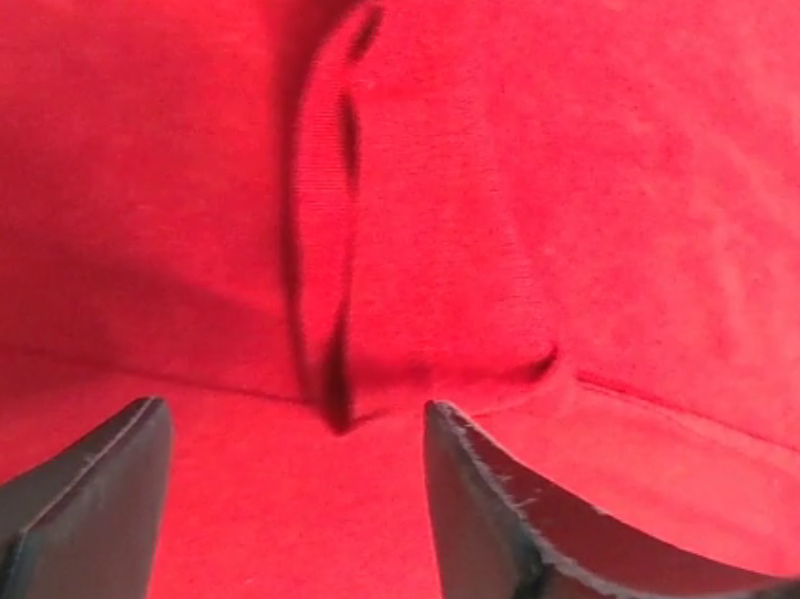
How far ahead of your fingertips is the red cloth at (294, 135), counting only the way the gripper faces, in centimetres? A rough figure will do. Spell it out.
six centimetres

